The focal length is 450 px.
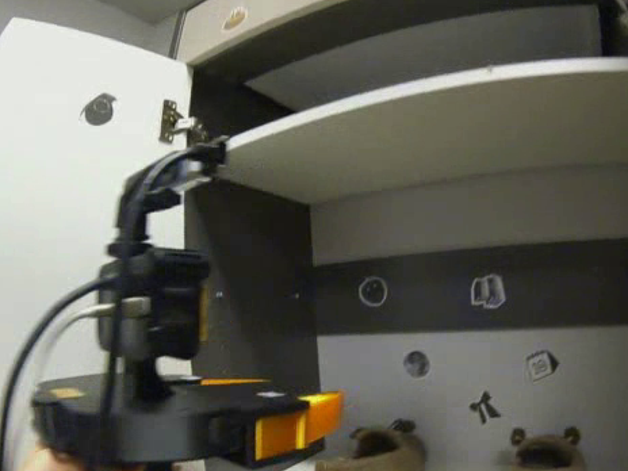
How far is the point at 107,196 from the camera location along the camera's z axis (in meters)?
0.387

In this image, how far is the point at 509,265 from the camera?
0.520 meters

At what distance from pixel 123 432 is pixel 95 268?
0.787 ft

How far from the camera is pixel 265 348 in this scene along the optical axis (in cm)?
54.2

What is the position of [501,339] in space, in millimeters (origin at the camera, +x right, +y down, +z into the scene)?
(244, 143, 506)

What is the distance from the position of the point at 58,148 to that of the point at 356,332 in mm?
481

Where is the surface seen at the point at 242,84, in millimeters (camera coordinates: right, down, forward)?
(-103, -256, 594)

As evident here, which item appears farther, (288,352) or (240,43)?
(288,352)

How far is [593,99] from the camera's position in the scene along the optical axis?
1.067 feet

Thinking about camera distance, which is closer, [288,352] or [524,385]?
[524,385]

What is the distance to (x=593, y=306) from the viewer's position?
45.1cm

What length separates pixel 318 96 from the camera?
0.660 meters

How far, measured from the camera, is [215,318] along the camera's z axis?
1.575ft

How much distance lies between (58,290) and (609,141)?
585 millimetres

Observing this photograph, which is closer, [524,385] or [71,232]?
[71,232]

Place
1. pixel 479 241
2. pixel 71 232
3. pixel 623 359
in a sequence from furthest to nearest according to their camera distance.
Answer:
pixel 479 241 → pixel 623 359 → pixel 71 232

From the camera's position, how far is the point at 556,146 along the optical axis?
0.443 meters

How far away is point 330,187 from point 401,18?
287mm

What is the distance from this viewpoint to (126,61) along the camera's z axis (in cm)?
43.2

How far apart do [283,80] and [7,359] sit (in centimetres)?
52.6

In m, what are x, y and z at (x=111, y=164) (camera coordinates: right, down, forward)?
(-0.199, -0.091, 0.397)

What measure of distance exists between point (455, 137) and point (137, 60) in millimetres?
373

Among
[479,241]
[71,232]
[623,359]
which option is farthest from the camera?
[479,241]
